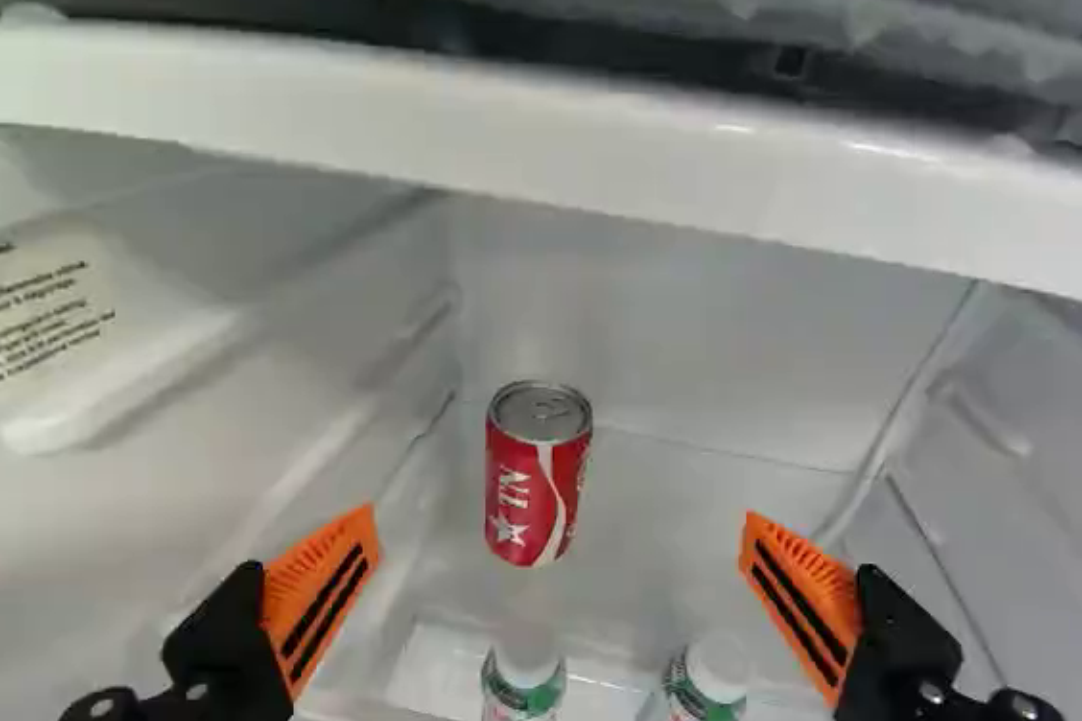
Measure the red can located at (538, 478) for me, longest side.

approx. 10.8 centimetres

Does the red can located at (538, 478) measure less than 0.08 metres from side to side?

yes

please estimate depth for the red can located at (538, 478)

approx. 24.1 centimetres

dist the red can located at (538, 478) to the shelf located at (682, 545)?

approx. 27.8 centimetres

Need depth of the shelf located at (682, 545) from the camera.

approx. 46.5 centimetres

